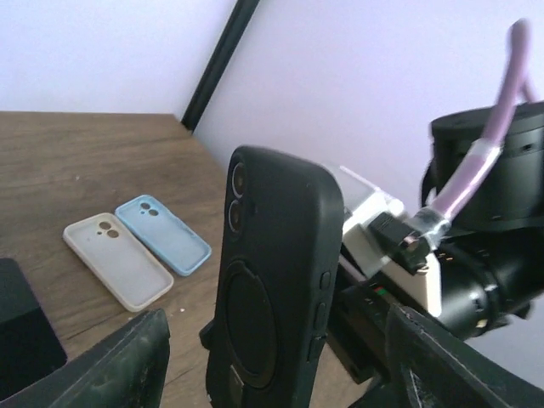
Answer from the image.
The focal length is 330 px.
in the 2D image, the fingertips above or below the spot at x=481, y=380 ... Above
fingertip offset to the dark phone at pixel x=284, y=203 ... 0.00 m to the right, 0.02 m up, 0.04 m forward
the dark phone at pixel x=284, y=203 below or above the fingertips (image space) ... Above
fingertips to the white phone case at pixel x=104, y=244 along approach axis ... 0.33 m
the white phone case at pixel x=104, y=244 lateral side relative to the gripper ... Left
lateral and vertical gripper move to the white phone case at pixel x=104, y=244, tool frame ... 0.24 m to the left, 0.17 m down
